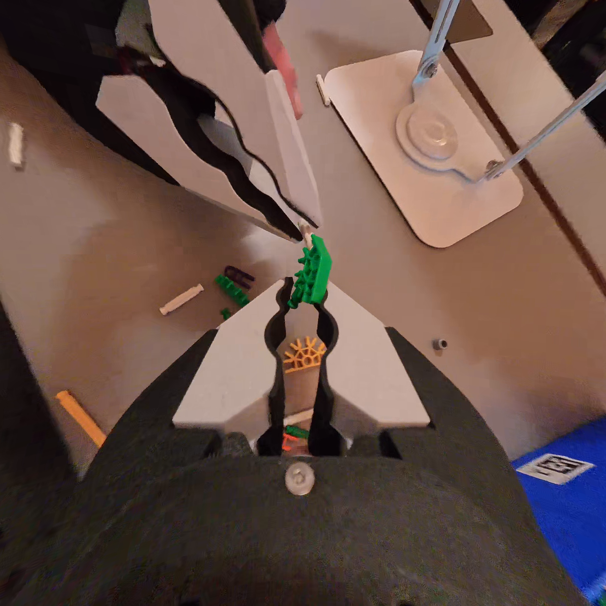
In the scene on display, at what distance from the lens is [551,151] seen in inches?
12.88

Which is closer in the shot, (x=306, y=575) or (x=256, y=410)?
(x=306, y=575)

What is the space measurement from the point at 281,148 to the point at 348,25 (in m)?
0.332

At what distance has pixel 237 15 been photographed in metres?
0.081

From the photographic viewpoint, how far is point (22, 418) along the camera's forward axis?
14.5 cm

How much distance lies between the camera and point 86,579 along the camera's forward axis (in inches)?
1.49

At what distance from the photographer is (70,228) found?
186 millimetres

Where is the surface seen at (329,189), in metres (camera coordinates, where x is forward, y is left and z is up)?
(0.243, -0.025, 0.109)

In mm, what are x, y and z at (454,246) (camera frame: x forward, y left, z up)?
(260, -155, 58)

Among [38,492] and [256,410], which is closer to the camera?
[256,410]

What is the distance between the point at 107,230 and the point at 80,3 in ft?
0.449

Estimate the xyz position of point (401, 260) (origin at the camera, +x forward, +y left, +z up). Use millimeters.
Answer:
(242, -94, 40)

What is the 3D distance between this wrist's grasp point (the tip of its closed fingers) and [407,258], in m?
0.139

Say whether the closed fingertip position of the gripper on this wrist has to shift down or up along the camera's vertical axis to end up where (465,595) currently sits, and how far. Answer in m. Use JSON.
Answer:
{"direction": "down", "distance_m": 0.058}

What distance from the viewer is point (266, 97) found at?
9.4 cm

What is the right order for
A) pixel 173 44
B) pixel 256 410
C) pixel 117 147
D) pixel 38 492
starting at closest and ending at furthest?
pixel 256 410, pixel 173 44, pixel 117 147, pixel 38 492

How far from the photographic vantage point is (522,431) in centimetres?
23.1

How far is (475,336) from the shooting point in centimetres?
24.2

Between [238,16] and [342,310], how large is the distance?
0.104 metres

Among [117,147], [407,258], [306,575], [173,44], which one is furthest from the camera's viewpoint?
[407,258]

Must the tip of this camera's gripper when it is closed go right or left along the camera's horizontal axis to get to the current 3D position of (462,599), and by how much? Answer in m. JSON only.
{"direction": "right", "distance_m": 0.023}

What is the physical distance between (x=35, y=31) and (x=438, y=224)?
0.939 feet

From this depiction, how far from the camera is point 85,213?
0.190 meters

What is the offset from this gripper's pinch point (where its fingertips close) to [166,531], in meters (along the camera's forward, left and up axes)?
(-0.110, 0.023, -0.053)

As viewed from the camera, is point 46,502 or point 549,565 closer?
point 549,565

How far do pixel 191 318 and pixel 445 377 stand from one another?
0.171 meters

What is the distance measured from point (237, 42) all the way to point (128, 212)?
0.160m
